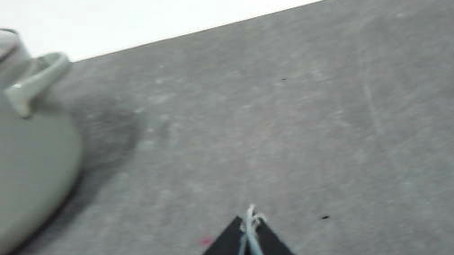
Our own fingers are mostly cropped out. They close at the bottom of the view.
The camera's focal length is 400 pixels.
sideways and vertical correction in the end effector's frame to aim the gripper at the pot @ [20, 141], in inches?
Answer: 6.9 inches to the left, then 1.4 inches down
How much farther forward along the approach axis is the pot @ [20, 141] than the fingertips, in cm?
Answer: around 18.6 centimeters
